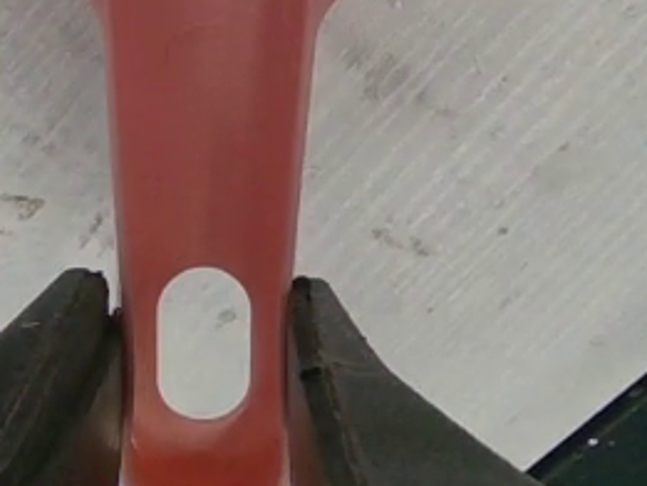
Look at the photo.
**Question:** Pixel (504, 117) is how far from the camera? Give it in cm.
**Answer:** 20.7 cm

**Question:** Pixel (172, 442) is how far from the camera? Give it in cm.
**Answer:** 14.7 cm

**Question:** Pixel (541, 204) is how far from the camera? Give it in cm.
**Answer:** 22.1 cm

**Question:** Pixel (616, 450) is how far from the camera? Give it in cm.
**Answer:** 27.4 cm

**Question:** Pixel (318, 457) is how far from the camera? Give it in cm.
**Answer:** 8.7 cm

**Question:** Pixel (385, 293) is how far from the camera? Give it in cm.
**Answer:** 22.7 cm

